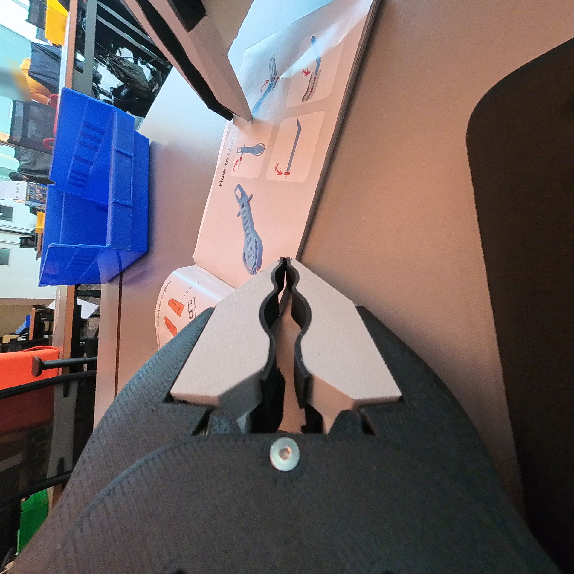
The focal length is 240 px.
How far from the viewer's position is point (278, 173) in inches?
6.69

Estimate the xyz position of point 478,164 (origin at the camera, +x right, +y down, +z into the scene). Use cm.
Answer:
(6.9, -4.4, 8.6)

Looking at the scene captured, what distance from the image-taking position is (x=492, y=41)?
3.71 inches

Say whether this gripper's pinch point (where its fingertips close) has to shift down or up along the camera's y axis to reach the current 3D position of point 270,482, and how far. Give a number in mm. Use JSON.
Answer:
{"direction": "down", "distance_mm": 52}

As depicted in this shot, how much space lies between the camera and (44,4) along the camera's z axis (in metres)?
2.198

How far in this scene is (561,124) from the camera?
68 mm

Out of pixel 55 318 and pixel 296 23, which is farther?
pixel 55 318

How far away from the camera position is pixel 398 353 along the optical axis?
2.99 inches

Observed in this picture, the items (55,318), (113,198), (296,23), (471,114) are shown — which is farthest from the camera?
(55,318)

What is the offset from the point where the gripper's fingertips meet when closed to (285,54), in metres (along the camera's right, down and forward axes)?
(-0.001, -0.152, 0.021)

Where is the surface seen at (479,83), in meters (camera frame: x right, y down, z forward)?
(0.077, -0.081, 0.096)

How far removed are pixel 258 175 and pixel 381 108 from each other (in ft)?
0.306

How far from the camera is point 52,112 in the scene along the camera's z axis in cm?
219.6

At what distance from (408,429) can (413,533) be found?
20 mm

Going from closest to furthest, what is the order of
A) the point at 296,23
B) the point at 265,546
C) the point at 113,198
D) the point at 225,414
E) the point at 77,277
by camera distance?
the point at 265,546, the point at 225,414, the point at 296,23, the point at 113,198, the point at 77,277

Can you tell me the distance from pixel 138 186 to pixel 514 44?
39.7cm

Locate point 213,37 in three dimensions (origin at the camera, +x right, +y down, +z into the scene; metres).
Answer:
(-0.043, -0.145, 0.140)

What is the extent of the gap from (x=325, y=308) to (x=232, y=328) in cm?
3.6

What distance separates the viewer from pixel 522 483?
0.077 m

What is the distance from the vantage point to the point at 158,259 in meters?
0.322

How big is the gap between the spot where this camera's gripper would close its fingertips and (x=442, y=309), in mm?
86

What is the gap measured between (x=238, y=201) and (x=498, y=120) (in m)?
0.165

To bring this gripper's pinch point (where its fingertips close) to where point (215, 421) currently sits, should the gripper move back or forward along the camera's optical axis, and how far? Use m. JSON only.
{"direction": "back", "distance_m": 0.094}

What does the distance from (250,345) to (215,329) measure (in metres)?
0.015

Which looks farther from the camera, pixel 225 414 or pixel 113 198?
pixel 113 198

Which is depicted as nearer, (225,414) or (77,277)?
(225,414)

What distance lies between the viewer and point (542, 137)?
0.071m
